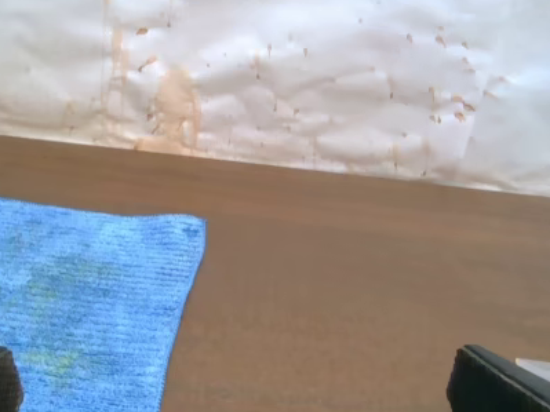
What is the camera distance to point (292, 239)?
0.467 metres

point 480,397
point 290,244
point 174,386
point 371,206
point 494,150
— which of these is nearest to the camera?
point 480,397

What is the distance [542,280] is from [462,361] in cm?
44.0

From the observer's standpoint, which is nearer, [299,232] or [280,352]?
[280,352]

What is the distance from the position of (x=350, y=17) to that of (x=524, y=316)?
0.375 m

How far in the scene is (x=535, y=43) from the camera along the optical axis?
57.6 centimetres

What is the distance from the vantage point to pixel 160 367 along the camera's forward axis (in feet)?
0.974

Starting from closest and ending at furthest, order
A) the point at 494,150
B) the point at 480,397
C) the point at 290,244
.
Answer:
the point at 480,397 → the point at 290,244 → the point at 494,150

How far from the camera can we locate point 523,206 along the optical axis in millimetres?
619

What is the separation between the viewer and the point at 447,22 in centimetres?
56.1

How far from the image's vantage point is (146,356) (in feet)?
0.994

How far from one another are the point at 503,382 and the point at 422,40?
558 mm

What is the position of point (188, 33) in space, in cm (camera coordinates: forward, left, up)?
(55.4, 11.0, 21.7)

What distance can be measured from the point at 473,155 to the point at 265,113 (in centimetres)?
28.5

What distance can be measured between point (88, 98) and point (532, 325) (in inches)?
22.07

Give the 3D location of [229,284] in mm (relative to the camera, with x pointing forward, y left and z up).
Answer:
(388, 41, -69)

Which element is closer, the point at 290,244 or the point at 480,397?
the point at 480,397

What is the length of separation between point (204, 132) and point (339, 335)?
1.169ft

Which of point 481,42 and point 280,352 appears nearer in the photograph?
point 280,352

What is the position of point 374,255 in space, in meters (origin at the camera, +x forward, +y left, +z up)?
(0.464, -0.098, -0.050)

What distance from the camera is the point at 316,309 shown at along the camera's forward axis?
14.92 inches

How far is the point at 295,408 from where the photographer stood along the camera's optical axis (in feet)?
0.954

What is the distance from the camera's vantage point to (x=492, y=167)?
0.642m
